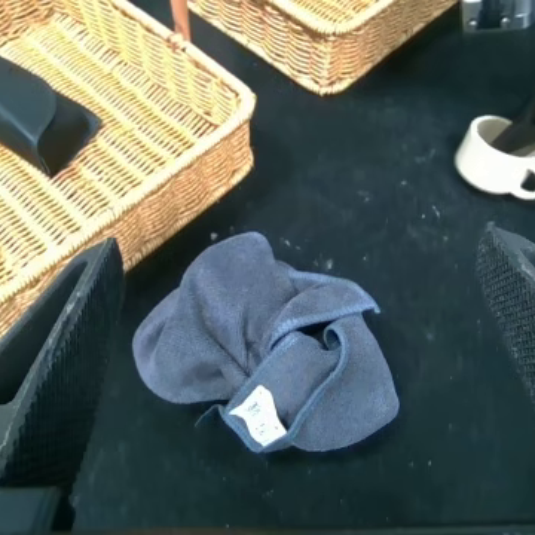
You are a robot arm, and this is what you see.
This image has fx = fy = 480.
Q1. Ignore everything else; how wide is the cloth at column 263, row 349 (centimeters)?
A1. I'd say 14.9 cm.

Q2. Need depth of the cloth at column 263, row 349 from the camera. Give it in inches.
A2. It's roughly 10.5 in from the lens.

